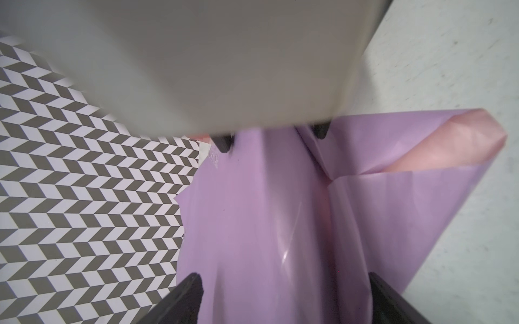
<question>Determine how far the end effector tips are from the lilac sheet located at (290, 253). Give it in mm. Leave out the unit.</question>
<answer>23</answer>
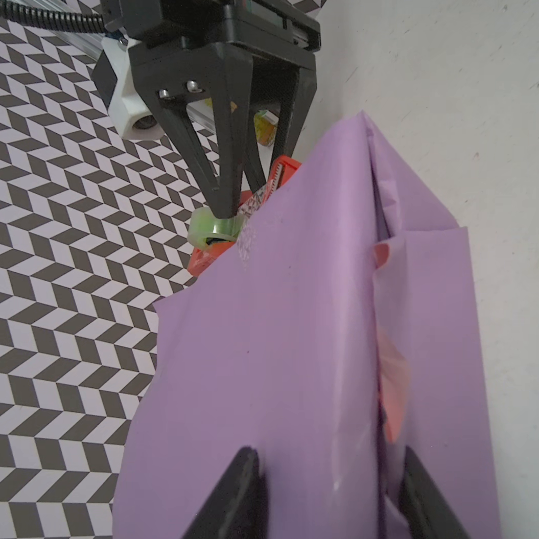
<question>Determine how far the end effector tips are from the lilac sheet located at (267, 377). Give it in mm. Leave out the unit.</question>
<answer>27</answer>
